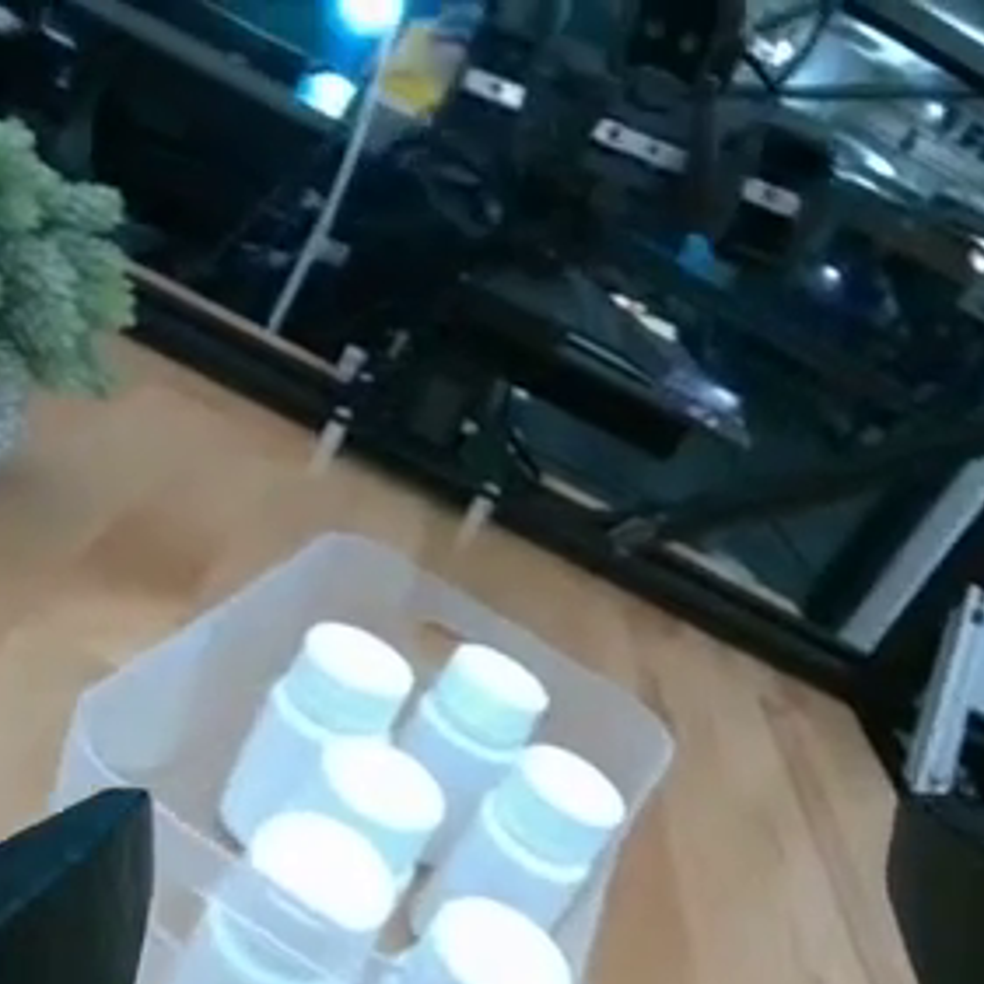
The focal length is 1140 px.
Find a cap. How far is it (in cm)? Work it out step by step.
Position in the image: (492, 698)
Opposite edges: (442, 670), (536, 724)
Size in pixels = √((536 − 442)² + (724 − 670)²) = 108 px
Physical size ≈ 3.6 cm
Distance = focal length × physical size ÷ size in pixels = 1140 × 3.6 ÷ 108 = 38.0 cm
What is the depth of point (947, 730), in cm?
70.5
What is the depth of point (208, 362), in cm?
74.3
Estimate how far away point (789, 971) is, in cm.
45.0
